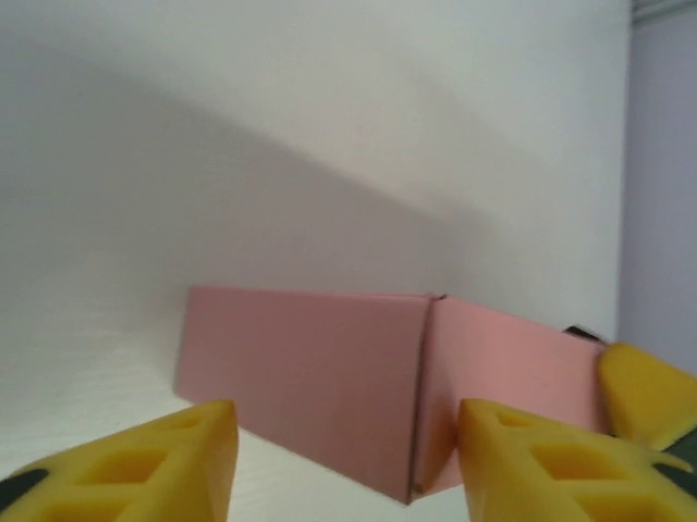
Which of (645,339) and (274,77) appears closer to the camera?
(274,77)

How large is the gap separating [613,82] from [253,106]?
1.909ft

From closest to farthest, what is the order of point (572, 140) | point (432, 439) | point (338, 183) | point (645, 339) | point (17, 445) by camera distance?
point (432, 439), point (17, 445), point (338, 183), point (572, 140), point (645, 339)

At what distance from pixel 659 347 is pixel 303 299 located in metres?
0.649

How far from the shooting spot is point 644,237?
60.5 centimetres

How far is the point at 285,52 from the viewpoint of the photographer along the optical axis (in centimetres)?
18.0

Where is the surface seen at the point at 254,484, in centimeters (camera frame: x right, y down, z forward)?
(-3.7, 9.0, 17.2)

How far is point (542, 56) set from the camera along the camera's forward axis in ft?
1.252

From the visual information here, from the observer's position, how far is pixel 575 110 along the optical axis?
448mm

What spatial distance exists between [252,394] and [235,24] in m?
0.137

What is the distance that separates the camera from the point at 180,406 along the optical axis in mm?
150

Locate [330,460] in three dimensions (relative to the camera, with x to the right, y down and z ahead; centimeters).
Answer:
(-0.3, 4.4, 9.4)

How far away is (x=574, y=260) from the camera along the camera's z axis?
0.453 m

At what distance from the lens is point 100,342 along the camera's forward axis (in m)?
0.132

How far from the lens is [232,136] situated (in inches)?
6.42

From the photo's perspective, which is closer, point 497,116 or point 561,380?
point 561,380

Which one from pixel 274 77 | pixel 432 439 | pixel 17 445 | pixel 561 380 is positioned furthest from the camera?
pixel 274 77

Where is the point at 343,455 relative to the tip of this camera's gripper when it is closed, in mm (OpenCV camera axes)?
(-2, 7, -1)

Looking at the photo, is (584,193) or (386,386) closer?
(386,386)

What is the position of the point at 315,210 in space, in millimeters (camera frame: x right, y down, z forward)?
(-13, -23, 193)

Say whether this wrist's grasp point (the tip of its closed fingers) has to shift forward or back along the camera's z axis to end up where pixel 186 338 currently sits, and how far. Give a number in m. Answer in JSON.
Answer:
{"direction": "forward", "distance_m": 0.054}

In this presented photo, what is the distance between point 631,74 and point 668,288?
0.327m

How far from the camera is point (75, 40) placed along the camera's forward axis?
0.126m

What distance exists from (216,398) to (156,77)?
10.7cm

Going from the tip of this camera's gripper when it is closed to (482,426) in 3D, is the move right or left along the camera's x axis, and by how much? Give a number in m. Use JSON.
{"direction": "right", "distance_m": 0.023}

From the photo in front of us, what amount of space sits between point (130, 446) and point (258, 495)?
0.122 metres

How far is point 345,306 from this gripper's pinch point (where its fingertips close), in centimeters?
2.5
